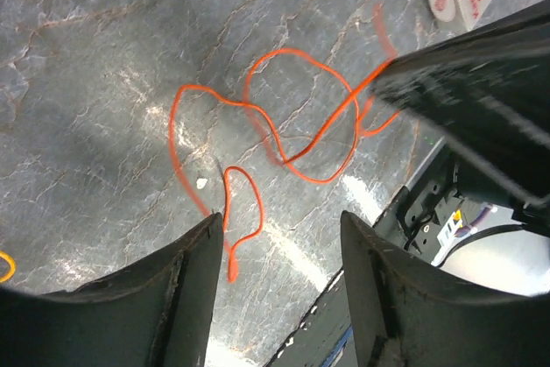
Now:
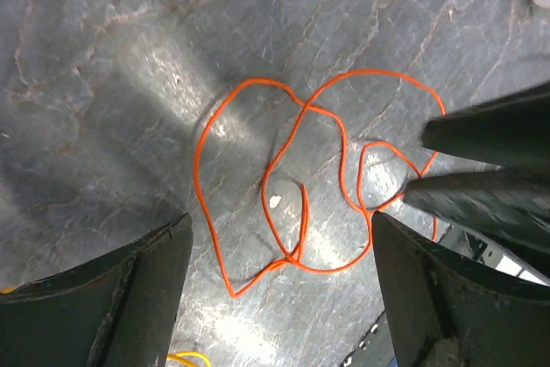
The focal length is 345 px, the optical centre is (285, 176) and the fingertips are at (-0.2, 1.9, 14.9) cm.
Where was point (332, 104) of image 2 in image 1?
[250, 99]
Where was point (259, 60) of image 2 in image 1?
[178, 61]
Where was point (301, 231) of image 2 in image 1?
[226, 212]
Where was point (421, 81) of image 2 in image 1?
[336, 81]
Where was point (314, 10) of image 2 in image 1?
[227, 20]
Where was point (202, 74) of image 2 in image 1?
[126, 71]
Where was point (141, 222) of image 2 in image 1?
[75, 196]
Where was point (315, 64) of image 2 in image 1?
[231, 65]
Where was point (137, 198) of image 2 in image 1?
[71, 174]
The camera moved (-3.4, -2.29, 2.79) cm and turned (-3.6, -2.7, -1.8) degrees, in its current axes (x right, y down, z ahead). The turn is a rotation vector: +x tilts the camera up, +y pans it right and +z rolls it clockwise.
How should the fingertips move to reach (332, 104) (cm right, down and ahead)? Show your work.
In image 1: (250, 99)
Lens distortion: small
Corrected for the turn = (250, 99) rotated by (3.6, 2.7, 1.8) degrees = (269, 75)
Parallax in x = 269 - 332 = -63 px
Pixels from centre = 269 - 285 = -16 px
Depth = (focal length * move right - pixels from centre * move ahead) / parallax = (345 * (-3.4) - (-16) * 2.79) / (-63) = (-1173 - (-44.64)) / (-63) = -1128.36 / (-63) = 17.9 cm
Right of the camera = (x - centre x) * depth / focal length = (332 - 285) * 17.9 / 345 = 2.4 cm
Down from the camera = (y - centre y) * depth / focal length = (104 - 176) * 17.9 / 345 = -3.7 cm
Offset = (right, down, depth) - fingertips = (2.4, -3.7, 17.9) - (-0.2, 1.9, 14.9) = (2.6, -5.6, 3.0) cm
Would the fingertips close on that exact spot? no
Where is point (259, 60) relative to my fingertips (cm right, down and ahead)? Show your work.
In image 1: (178, 61)
Lens distortion: small
Corrected for the turn = (178, 61) rotated by (3.6, 2.7, 1.8) degrees = (197, 35)
Parallax in x = 197 - 259 = -62 px
Pixels from centre = 197 - 285 = -88 px
Depth = (focal length * move right - pixels from centre * move ahead) / parallax = (345 * (-3.4) - (-88) * 2.79) / (-62) = (-1173 - (-245.52)) / (-62) = -927.48 / (-62) = 15.0 cm
Right of the camera = (x - centre x) * depth / focal length = (259 - 285) * 15.0 / 345 = -1.1 cm
Down from the camera = (y - centre y) * depth / focal length = (60 - 176) * 15.0 / 345 = -5.0 cm
Offset = (right, down, depth) - fingertips = (-1.1, -5.0, 15.0) - (-0.2, 1.9, 14.9) = (-0.9, -6.9, 0.1) cm
Would the fingertips close on that exact spot? no
